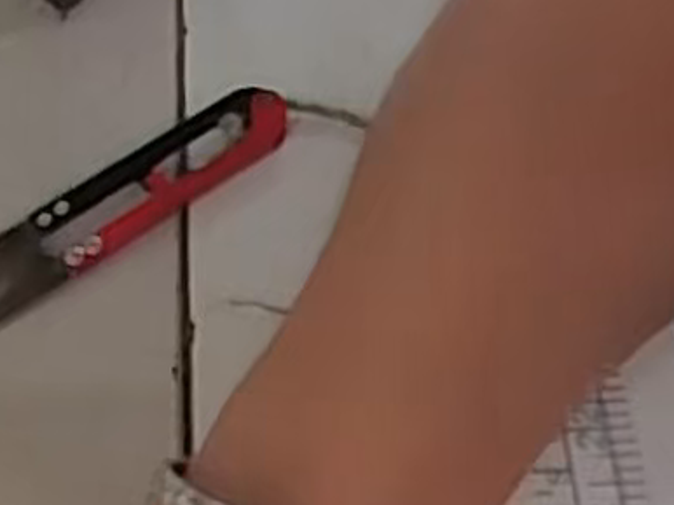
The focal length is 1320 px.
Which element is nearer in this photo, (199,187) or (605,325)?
(605,325)

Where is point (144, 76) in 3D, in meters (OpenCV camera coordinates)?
(-0.052, -0.048, 0.353)

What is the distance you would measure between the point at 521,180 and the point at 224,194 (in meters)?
0.081

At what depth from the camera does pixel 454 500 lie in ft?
0.780

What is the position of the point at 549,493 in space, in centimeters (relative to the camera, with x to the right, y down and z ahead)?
(4.4, 5.0, 28.8)

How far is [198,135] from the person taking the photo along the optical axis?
1.101 feet

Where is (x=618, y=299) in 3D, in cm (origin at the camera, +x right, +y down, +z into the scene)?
(5.5, 0.9, 27.1)

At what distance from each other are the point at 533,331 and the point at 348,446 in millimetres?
46

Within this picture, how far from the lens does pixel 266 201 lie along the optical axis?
331 millimetres

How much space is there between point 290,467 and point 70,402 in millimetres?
74

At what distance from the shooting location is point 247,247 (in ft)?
1.058

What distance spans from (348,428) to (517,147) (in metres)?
0.076

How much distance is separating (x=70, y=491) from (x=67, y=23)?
139 mm

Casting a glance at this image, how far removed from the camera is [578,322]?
0.268 metres

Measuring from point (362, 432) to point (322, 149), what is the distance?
11.4 cm

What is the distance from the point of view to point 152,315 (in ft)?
1.004

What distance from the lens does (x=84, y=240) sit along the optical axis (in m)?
0.313

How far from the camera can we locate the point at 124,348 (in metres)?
0.300

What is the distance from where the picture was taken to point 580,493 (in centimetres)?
28.9
